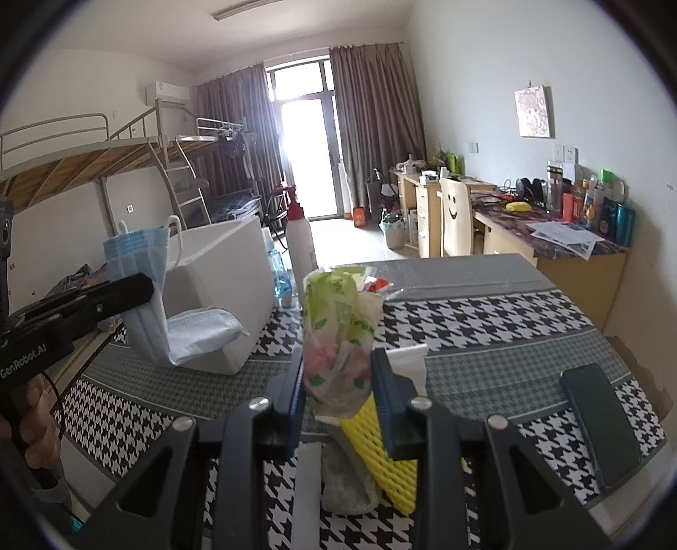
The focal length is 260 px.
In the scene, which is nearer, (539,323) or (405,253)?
(539,323)

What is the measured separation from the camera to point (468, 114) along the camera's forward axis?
158.7 cm

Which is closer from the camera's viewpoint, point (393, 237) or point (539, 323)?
point (539, 323)

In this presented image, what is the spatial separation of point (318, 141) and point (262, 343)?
3592mm

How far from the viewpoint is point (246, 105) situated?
2.80 metres

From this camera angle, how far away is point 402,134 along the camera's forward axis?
2.98 meters

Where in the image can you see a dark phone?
(598,418)

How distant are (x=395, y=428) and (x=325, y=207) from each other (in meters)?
3.84

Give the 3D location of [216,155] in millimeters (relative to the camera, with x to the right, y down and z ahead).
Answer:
(-1820, -1972, 3176)

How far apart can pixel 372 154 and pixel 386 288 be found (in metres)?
3.27

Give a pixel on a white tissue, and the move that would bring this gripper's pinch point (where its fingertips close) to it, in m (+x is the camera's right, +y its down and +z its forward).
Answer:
(405, 360), offset (0.066, 0.036, 0.119)

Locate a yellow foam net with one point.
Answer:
(381, 448)

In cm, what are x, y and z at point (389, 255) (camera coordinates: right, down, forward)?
(46.3, -30.6, 236.6)

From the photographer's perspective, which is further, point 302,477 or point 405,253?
point 405,253

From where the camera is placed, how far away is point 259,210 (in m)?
3.33

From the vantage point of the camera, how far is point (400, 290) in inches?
16.91

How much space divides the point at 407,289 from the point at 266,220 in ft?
8.89

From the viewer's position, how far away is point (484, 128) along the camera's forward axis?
1.41m

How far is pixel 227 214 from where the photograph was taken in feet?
8.93

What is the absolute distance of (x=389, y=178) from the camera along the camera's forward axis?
315.7 cm
